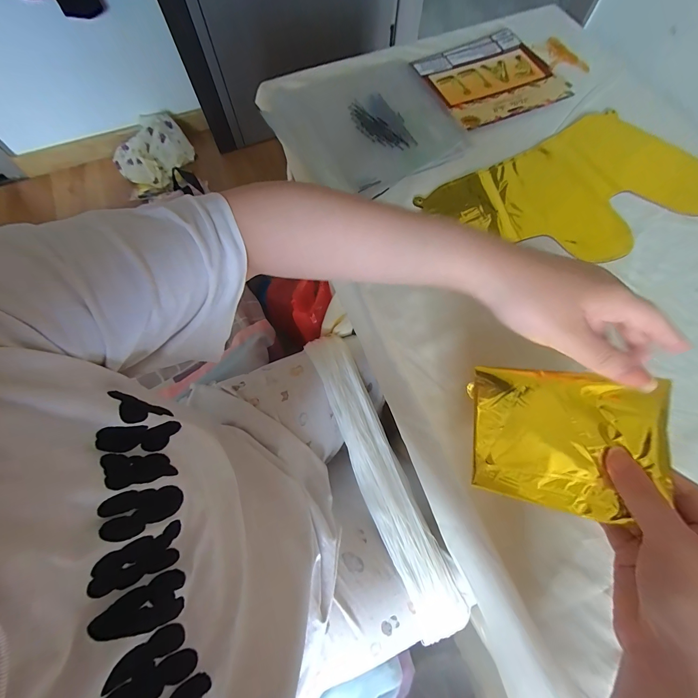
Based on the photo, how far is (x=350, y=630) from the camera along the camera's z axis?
1.374ft

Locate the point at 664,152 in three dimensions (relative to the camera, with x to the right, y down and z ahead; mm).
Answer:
(441, -274, 443)

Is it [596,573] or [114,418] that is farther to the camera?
[596,573]

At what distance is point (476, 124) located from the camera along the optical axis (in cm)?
46.1

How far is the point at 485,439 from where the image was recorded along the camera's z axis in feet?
0.87

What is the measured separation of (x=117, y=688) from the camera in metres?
0.18

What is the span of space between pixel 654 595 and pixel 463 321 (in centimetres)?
24.0

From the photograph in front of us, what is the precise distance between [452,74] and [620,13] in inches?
24.48

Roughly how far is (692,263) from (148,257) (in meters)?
0.59

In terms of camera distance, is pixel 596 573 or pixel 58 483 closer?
pixel 58 483

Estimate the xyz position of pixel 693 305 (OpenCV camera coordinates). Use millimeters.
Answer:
(398, -50, 367)

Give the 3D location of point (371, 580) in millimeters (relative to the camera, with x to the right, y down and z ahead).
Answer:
(32, 324, 444)

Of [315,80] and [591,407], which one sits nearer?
[591,407]

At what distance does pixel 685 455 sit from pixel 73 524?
0.51 metres

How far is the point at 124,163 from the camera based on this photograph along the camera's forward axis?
4.563 ft

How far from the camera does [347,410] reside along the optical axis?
0.55 m

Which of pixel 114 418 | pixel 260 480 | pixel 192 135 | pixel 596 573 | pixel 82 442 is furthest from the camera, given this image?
pixel 192 135

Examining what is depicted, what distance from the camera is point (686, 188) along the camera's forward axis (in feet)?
1.39

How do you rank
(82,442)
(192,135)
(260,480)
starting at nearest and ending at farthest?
(82,442) < (260,480) < (192,135)

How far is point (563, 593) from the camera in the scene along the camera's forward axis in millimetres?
272

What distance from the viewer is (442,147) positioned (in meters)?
0.43

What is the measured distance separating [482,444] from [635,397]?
110 mm

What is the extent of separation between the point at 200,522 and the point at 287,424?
245 millimetres
